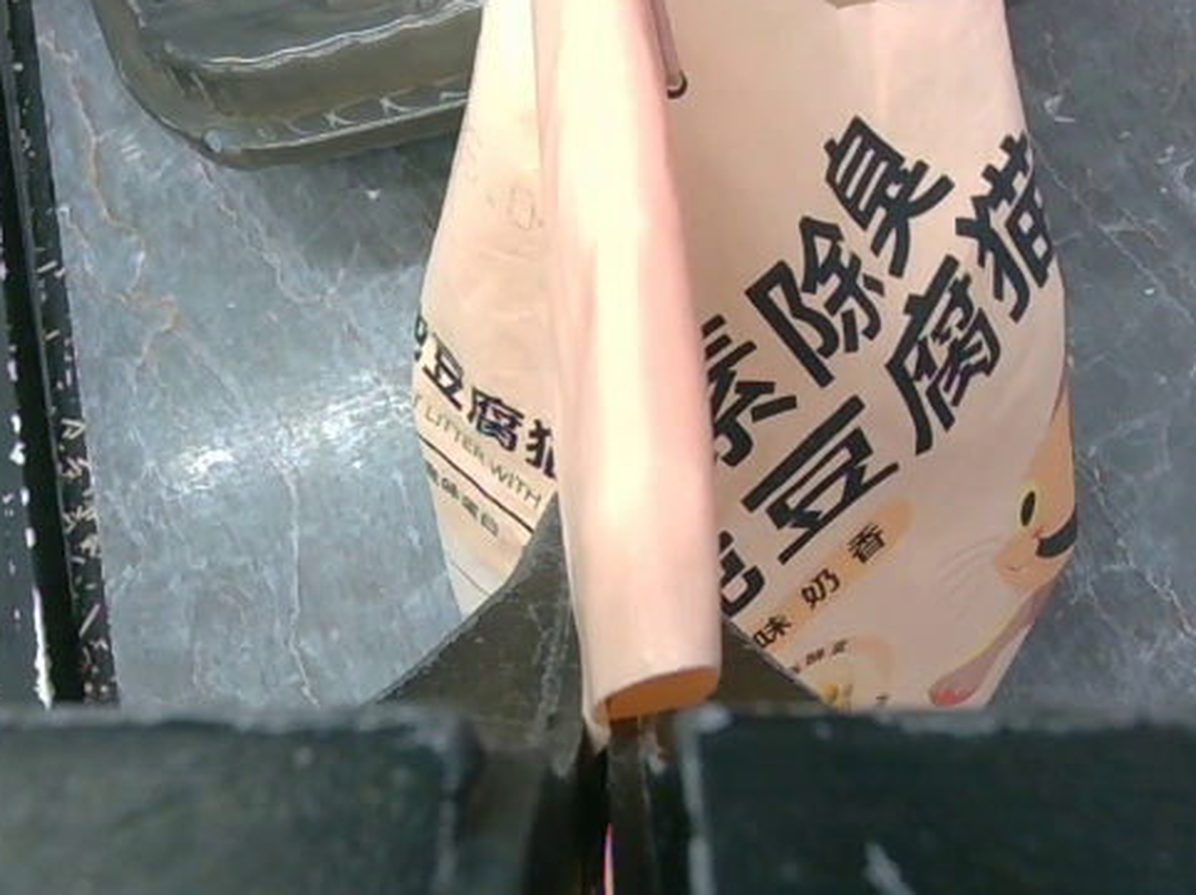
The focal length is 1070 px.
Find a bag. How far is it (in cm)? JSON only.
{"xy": [738, 330], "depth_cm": 16.2}
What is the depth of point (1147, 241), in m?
0.364
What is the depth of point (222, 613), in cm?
36.8
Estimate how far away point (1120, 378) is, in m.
0.353
